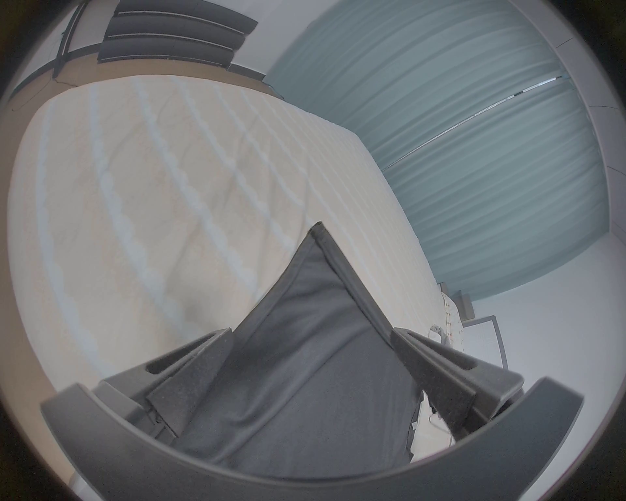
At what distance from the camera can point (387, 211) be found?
727 millimetres

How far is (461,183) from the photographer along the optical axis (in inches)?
41.37

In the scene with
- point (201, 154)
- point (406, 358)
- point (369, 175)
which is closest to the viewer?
point (406, 358)

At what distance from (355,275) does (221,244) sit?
227mm

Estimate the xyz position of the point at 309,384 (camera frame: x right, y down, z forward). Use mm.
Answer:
(-3, 159, 170)

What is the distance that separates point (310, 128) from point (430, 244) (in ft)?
4.974

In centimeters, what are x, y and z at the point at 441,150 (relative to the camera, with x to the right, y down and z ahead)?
(103.8, -80.2, 102.2)

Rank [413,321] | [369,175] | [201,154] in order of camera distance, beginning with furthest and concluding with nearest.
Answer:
[369,175] > [413,321] > [201,154]

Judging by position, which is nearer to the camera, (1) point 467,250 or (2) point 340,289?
(2) point 340,289

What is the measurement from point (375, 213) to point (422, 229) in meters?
1.143

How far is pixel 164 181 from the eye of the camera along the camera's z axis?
0.137 metres

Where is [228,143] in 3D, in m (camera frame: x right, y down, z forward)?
(-0.128, -0.165, 0.218)

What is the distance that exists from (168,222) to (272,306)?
0.136 meters

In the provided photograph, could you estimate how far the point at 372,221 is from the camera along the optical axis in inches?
20.40

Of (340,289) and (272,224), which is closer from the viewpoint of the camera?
(272,224)

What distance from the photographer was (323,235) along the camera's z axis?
0.923 ft

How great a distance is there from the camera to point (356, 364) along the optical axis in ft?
0.769

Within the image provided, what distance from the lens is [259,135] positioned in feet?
0.911

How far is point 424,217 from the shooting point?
1.337 m

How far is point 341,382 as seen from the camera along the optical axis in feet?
0.663

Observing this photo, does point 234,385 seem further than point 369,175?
No

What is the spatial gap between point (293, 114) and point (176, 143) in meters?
0.421

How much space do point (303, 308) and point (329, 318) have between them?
0.049 m
